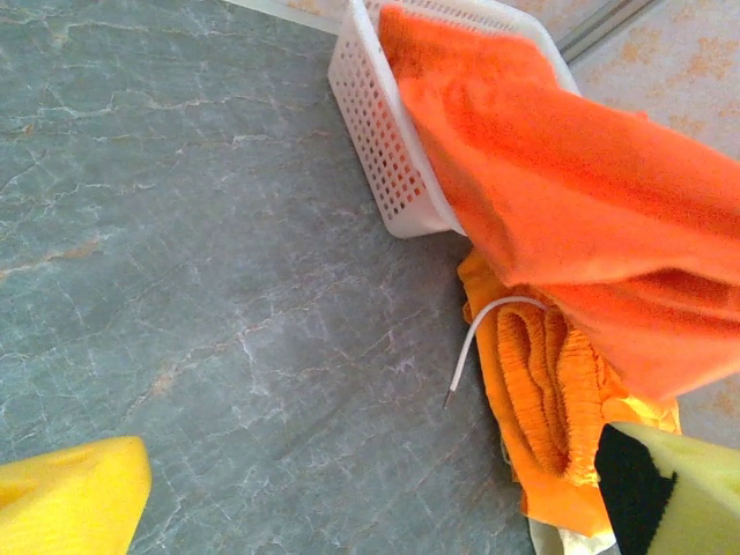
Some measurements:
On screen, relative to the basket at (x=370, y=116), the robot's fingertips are lower.
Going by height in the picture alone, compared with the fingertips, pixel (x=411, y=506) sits lower.
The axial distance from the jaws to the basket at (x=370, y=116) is 36.2 cm.
